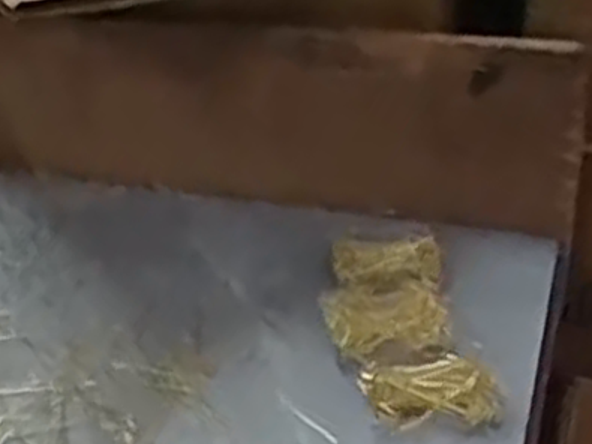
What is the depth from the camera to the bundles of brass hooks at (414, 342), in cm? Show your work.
Opposite edges: (345, 235), (422, 421)
Physical size across the line of sight ~ 12.5 cm
Size in the image = sqrt((422 - 345)**2 + (421 - 235)**2) = 201 px
Focal length ~ 1040 px
Distance = focal length * physical size / size in the image = 1040 * 12.5 / 201 = 64.7 cm
